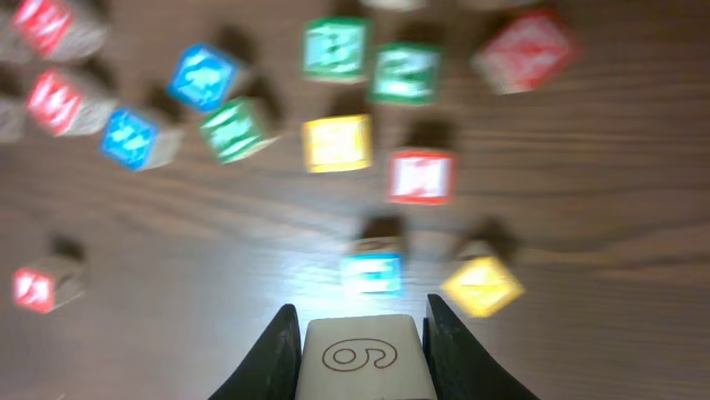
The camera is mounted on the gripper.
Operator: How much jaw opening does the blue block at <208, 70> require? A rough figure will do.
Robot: 35 millimetres.
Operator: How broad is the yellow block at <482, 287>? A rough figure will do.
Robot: 36 millimetres.
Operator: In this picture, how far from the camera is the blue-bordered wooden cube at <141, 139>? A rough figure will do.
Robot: 227 millimetres.
